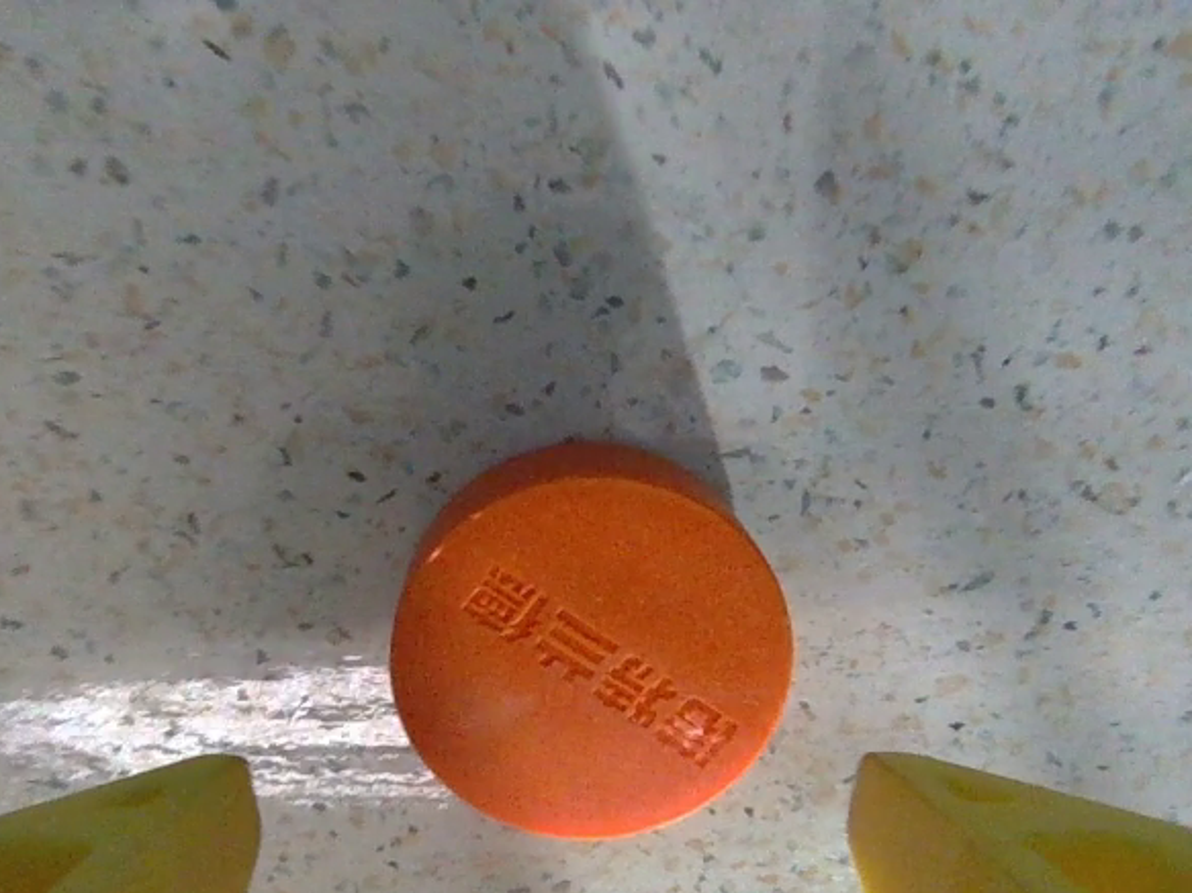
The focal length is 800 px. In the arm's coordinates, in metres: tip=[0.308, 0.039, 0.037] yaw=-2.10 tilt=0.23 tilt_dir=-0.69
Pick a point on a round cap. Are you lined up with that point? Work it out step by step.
Round cap: pixel (593, 632)
Going straight down, the gripper lands at: (549, 755)
Error right in the picture ≈ 0.006 m
Error up in the picture ≈ 0.017 m
Picture right, in the arm's axes = (cos(yaw), sin(yaw)) = (cos(-2.10), sin(-2.10)) = (-0.505, -0.863)
Picture up, in the arm's axes = (-sin(yaw), cos(yaw)) = (0.863, -0.505)
Move = error right × picture right + error up × picture up = 0.006 × (-0.505, -0.863) + 0.017 × (0.863, -0.505) = (0.012, -0.014) m
Goal = tip + move = (0.308, 0.039) + (0.012, -0.014) = (0.320, 0.025) m
Length of the move = √(0.012² + (-0.014)²) = 0.018 m
Lined up (within 0.02 m)? 0.018 < 0.02, so yes
